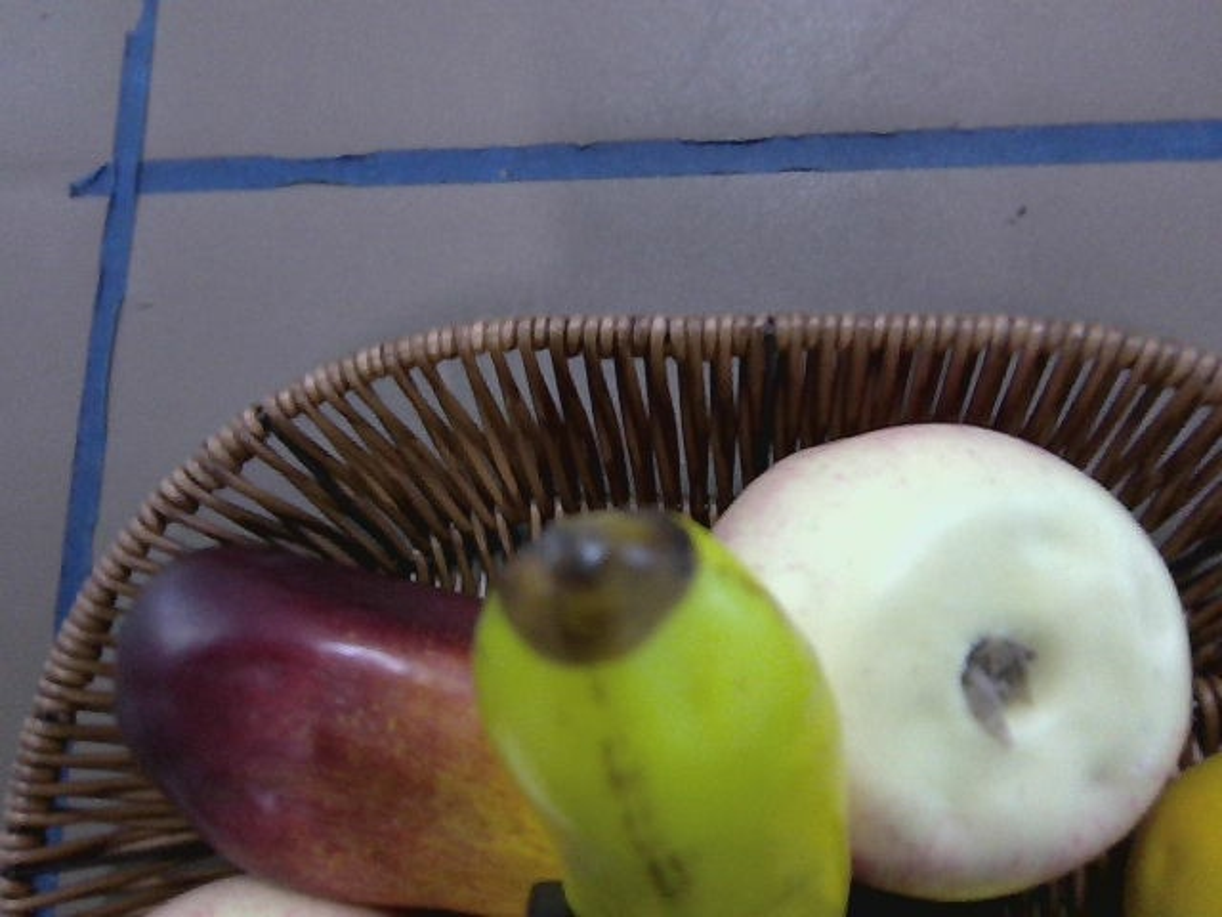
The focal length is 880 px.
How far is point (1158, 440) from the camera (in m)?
0.169
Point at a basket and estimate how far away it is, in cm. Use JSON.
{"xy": [422, 453], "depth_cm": 20.1}
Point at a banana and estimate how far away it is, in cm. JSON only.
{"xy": [659, 707], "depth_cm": 9.3}
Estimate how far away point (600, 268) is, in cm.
22.8
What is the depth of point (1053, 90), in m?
0.215
